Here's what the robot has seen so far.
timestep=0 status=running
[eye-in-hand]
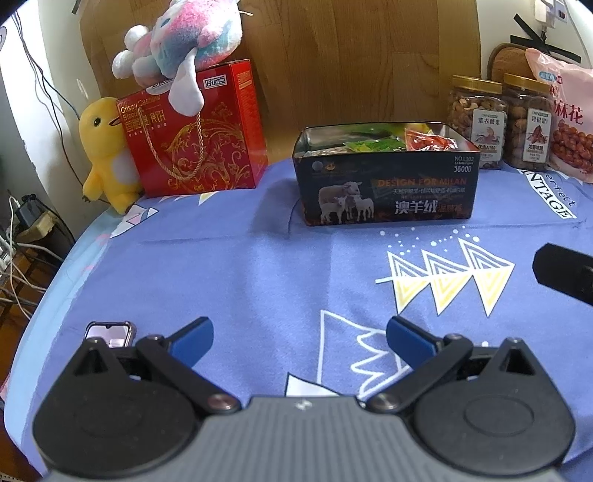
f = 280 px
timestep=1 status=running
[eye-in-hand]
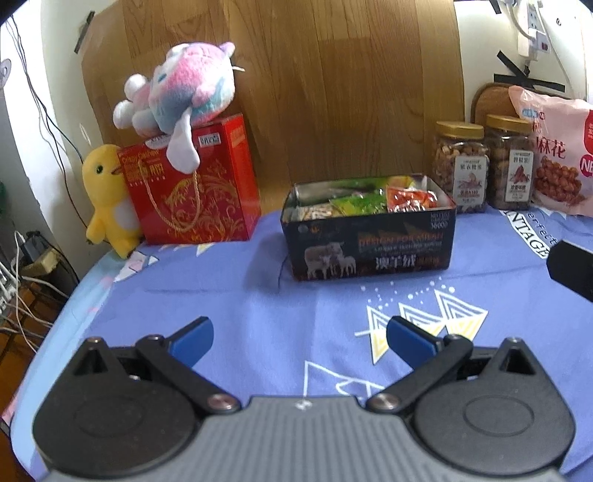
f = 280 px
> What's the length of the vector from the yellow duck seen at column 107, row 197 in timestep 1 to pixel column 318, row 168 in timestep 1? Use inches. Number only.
15.2
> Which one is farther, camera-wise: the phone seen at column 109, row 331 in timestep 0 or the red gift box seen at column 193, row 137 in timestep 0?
red gift box
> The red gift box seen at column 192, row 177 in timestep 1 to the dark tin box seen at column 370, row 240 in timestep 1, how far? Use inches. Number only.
10.5
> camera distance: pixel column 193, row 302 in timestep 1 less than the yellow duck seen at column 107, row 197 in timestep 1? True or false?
True
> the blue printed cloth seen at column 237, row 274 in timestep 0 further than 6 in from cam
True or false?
True
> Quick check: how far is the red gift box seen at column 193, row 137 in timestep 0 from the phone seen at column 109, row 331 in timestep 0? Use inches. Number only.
10.8
